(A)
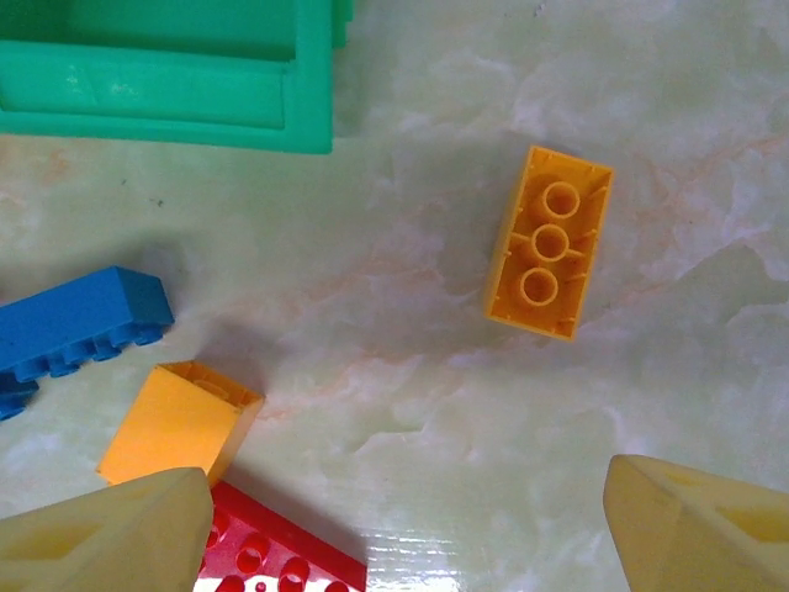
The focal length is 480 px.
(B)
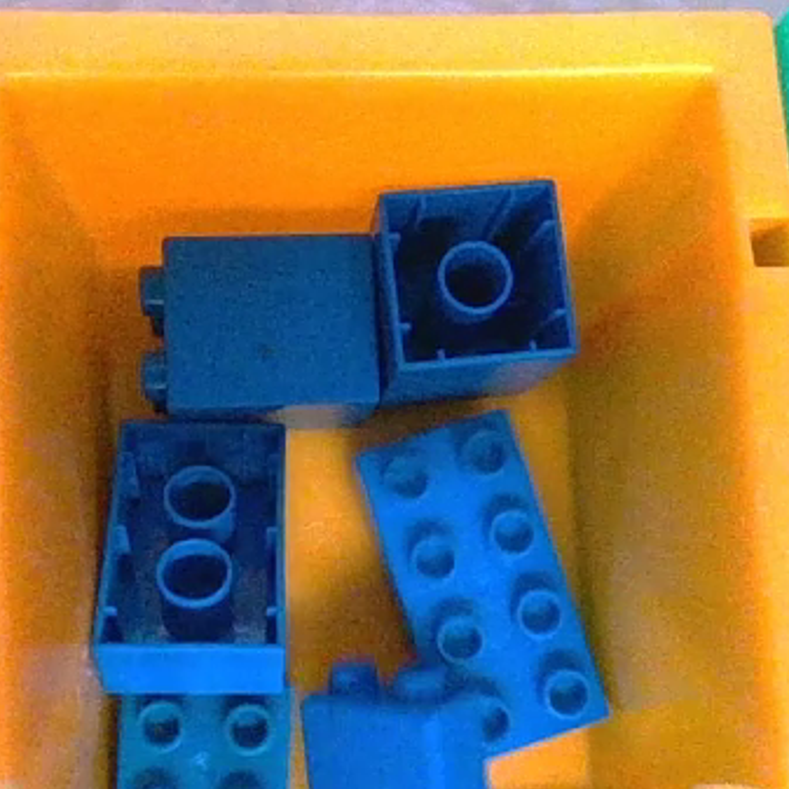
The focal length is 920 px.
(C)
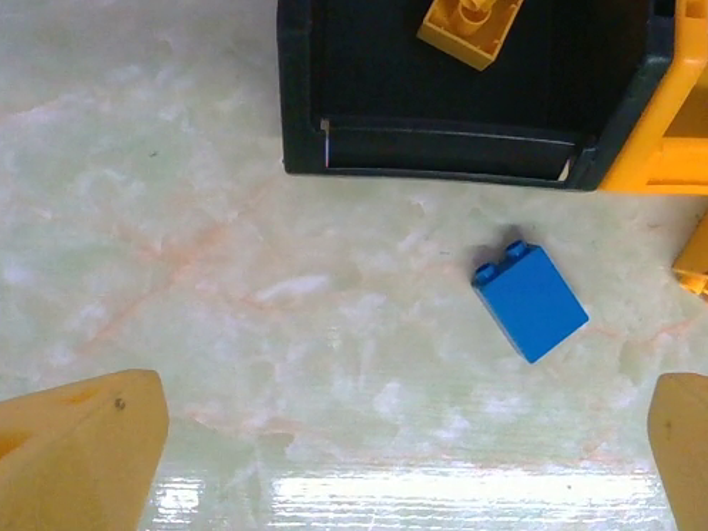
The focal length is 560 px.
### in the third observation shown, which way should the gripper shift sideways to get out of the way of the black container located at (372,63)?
Right.

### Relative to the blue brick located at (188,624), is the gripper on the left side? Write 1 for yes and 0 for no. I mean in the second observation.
0

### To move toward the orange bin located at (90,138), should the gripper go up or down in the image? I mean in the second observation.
Up.

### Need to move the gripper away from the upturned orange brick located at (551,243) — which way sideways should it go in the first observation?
Left.

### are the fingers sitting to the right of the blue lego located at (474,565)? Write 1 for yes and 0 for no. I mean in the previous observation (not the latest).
0

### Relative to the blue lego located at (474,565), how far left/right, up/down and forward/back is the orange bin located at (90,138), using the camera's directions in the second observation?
6.3 centimeters to the left / 6.7 centimeters up / 4.0 centimeters back.

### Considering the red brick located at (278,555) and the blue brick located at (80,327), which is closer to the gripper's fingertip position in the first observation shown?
The red brick.

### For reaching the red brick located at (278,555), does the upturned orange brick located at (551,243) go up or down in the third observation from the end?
Down.

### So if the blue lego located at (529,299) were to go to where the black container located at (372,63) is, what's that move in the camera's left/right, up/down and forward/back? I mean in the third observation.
6.5 centimeters to the left / 9.8 centimeters up / 0.5 centimeters forward.

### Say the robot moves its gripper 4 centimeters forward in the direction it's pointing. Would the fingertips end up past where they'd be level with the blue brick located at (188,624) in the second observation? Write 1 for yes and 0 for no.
0

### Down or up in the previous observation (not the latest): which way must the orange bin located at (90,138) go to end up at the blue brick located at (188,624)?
Down.

